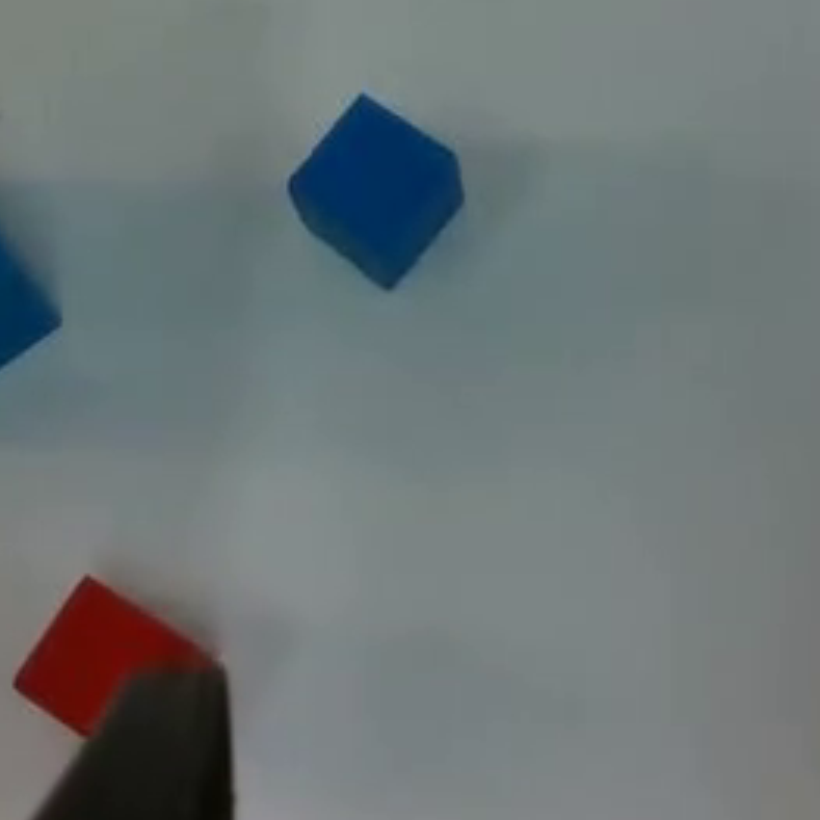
object width the small blue cube at pixel x=375, y=188 (millimetres): 36
the small red cube at pixel x=101, y=650 depth (from camera) (millimetres): 405
measured distance the small red cube at pixel x=101, y=650 to the small blue cube at pixel x=375, y=188 (millimetres): 120
depth reading for the small blue cube at pixel x=375, y=188 (millimetres): 433
